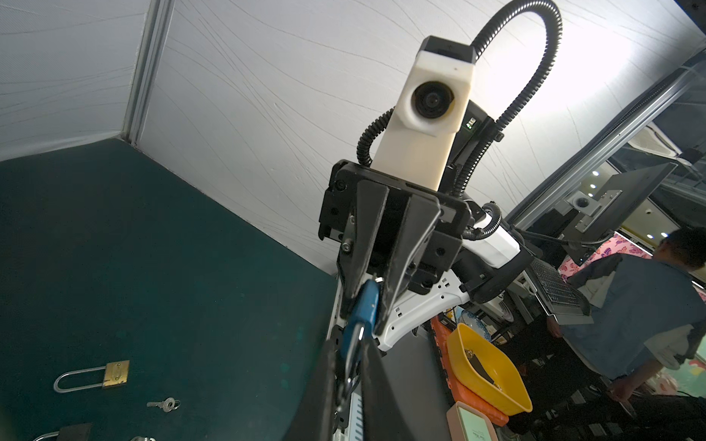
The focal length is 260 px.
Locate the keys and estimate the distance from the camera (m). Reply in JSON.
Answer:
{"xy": [165, 404], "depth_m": 0.381}

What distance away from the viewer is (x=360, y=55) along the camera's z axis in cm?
58.8

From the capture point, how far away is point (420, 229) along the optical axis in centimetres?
15.0

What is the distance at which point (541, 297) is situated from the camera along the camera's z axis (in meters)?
0.645

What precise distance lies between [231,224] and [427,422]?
68.4 centimetres

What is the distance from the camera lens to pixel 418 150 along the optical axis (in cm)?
16.8

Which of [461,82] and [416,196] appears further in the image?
[416,196]

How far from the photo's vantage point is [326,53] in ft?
1.948

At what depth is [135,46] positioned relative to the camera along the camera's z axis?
1.931 feet

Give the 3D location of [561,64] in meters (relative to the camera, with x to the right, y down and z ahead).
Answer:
(0.458, -0.321, 0.558)

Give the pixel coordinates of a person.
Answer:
(638,305)

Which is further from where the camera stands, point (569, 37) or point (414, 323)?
point (569, 37)

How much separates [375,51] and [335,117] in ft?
0.563

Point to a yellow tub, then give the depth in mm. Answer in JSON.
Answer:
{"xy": [500, 396], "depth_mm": 699}

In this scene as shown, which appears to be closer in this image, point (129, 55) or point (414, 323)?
point (414, 323)

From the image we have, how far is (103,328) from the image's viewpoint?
395 millimetres

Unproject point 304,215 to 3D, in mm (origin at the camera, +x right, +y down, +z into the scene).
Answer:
(-151, -16, 787)

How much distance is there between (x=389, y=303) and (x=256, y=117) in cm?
68.8

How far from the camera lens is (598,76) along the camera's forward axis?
560mm

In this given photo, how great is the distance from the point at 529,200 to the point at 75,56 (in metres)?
1.081

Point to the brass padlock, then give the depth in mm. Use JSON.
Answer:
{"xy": [105, 374], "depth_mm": 358}
